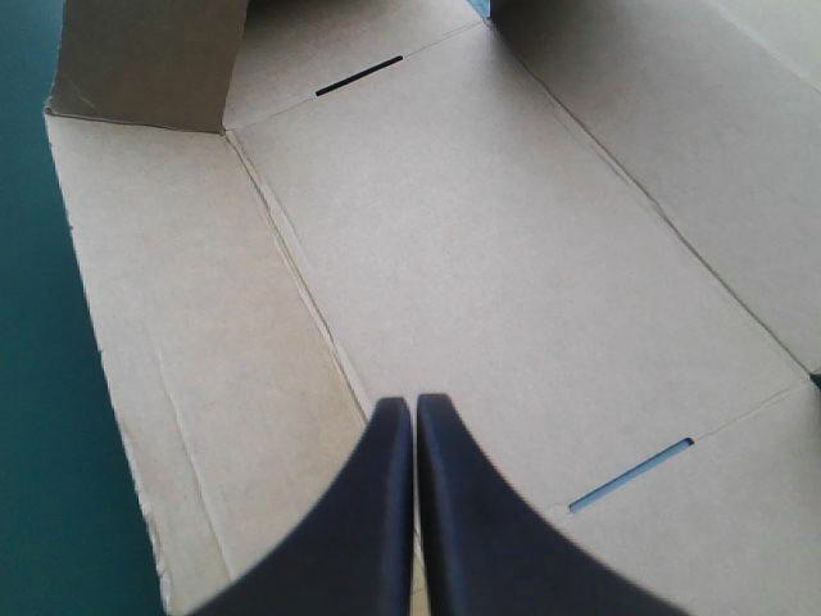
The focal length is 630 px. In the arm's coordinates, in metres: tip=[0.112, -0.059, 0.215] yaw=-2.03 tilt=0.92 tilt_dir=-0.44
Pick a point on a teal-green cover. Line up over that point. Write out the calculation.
Teal-green cover: pixel (39, 386)
Going straight down, the gripper lands at: (427, 565)
Offset right in the image: about -0.177 m
Offset up in the image: about 0.081 m
Image right, in the arm's axes = (cos(yaw), sin(yaw)) = (cos(-2.03), sin(-2.03)) = (-0.443, -0.896)
Image up, in the arm's axes = (-sin(yaw), cos(yaw)) = (0.896, -0.443)
Move = offset right * image right + offset up * image up = -0.177 * (-0.443, -0.896) + 0.081 * (0.896, -0.443) = (0.151, 0.123) m
Target = tip + move = (0.112, -0.059) + (0.151, 0.123) = (0.263, 0.064) m
Length of the move = sqrt(0.151^2 + 0.123^2) = 0.195 m
Already lined up (within 0.02 m)? 0.195 >= 0.02, so no
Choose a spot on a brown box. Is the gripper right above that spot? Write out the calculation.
Brown box: pixel (513, 257)
Going straight down, the gripper lands at: (427, 565)
Offset right in the image: about 0.051 m
Offset up in the image: about 0.143 m
Image right, in the arm's axes = (cos(yaw), sin(yaw)) = (cos(-2.03), sin(-2.03)) = (-0.443, -0.896)
Image up, in the arm's axes = (-sin(yaw), cos(yaw)) = (0.896, -0.443)
Move = offset right * image right + offset up * image up = 0.051 * (-0.443, -0.896) + 0.143 * (0.896, -0.443) = (0.106, -0.109) m
Target = tip + move = (0.112, -0.059) + (0.106, -0.109) = (0.218, -0.168) m
Length of the move = sqrt(0.106^2 + (-0.109)^2) = 0.152 m
Lined up (within 0.02 m)? 0.152 >= 0.02, so no
